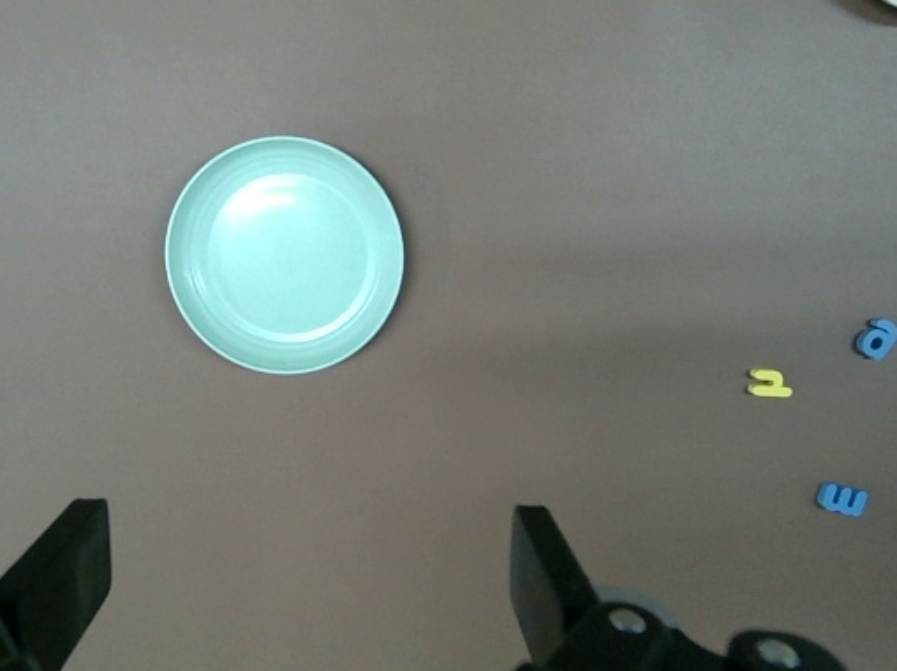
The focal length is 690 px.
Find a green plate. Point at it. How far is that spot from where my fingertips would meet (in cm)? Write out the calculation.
Where the fingertips would meet: pixel (313, 538), depth ≈ 16.4 cm
Green plate: pixel (286, 256), depth ≈ 59.0 cm
Ahead = object depth − fingertip depth = 59.0 − 16.4 = 42.6 cm
Right of the fingertips ≈ -5.0 cm
Down from the fingertips ≈ -8.3 cm
Total distance = √(ahead² + right² + down²) = √(42.6² + (-5.0)² + (-8.3)²) = 43.7 cm
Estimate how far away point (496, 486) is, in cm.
61.7
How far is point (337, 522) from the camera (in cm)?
62.6
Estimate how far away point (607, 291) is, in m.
0.591
